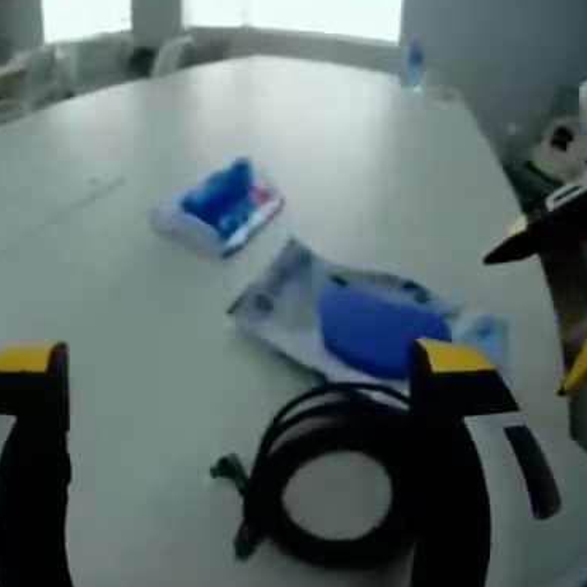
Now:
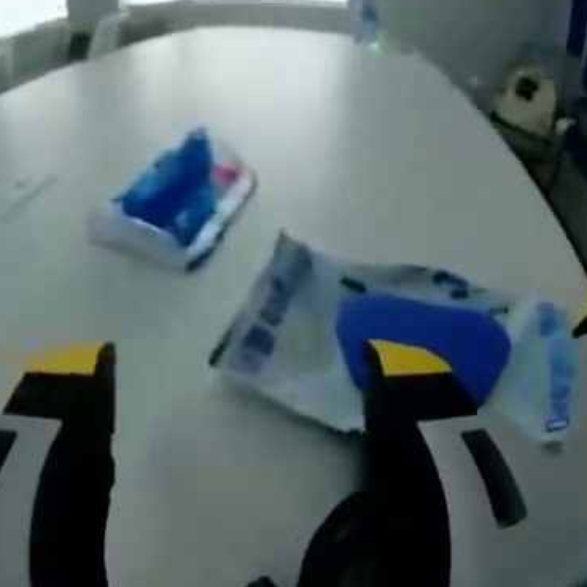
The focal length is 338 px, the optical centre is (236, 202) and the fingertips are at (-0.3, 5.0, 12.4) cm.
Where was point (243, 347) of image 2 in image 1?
[251, 307]
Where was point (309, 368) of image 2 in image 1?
[297, 327]
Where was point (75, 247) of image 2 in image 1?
[141, 234]
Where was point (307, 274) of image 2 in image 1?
[305, 268]
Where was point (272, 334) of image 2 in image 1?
[272, 301]
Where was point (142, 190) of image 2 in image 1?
[194, 197]
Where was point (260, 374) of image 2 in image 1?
[260, 325]
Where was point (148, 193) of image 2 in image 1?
[199, 200]
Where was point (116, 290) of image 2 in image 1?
[172, 267]
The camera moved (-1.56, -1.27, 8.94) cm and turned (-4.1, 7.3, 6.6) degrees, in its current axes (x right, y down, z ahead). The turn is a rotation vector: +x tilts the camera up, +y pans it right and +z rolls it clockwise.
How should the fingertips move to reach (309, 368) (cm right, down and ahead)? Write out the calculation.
In image 1: (297, 327)
Lens distortion: too large to triangulate
Estimated depth ≈ 15.2 cm
Right of the camera ≈ 3.6 cm
Down from the camera ≈ 8.3 cm
From the fingertips = (right, down, depth) − fingertips = (3.6, 8.3, 15.2) − (-0.3, 5.0, 12.4) = (3.9, 3.3, 2.8) cm
Between the fingers? no
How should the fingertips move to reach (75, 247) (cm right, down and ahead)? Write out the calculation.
In image 1: (141, 234)
Lens distortion: too large to triangulate
Estimated depth ≈ 24.4 cm
Right of the camera ≈ -12.7 cm
Down from the camera ≈ 3.5 cm
From the fingertips = (right, down, depth) − fingertips = (-12.7, 3.5, 24.4) − (-0.3, 5.0, 12.4) = (-12.4, -1.5, 12.0) cm
Between the fingers? no
